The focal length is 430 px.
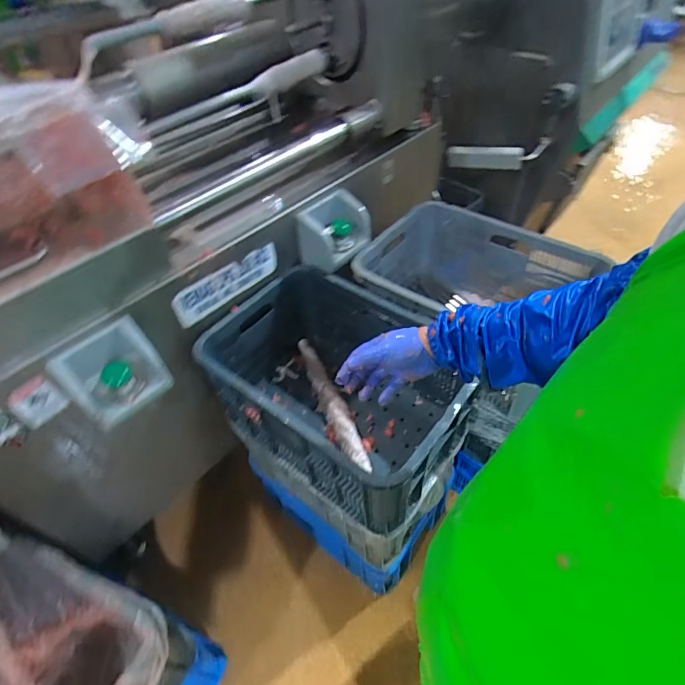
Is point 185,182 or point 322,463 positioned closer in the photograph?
point 322,463

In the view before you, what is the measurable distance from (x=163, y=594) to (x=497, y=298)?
4.260 ft

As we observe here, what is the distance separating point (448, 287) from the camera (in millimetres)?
1345

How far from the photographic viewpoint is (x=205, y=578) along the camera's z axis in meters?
1.304

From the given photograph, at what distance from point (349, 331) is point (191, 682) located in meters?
0.895

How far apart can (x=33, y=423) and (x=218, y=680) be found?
0.828 m

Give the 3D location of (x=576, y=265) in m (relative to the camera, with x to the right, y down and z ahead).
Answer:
(0.558, -0.185, 1.021)

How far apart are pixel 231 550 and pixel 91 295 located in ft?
3.231

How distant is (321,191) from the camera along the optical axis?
1.006 meters

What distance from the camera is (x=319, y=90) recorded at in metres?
1.160

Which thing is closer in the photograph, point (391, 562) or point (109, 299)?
point (109, 299)

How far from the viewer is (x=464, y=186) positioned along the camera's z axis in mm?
1676

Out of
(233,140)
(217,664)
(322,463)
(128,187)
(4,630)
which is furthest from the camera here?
(233,140)

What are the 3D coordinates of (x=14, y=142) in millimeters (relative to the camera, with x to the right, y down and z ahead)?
(-460, -280, 600)

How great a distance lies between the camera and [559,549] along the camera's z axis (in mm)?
221

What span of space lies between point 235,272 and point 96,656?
901mm

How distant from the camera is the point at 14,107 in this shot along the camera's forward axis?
65.9 cm

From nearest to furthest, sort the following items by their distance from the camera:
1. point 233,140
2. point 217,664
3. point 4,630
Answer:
point 4,630
point 217,664
point 233,140

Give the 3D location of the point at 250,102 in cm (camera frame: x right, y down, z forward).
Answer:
(-24.5, -63.9, 114.3)

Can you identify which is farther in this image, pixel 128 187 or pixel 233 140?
pixel 233 140

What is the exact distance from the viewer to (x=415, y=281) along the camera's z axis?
129.1cm

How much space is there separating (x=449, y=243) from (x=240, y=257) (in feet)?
2.086

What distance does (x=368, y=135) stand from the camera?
42.70 inches
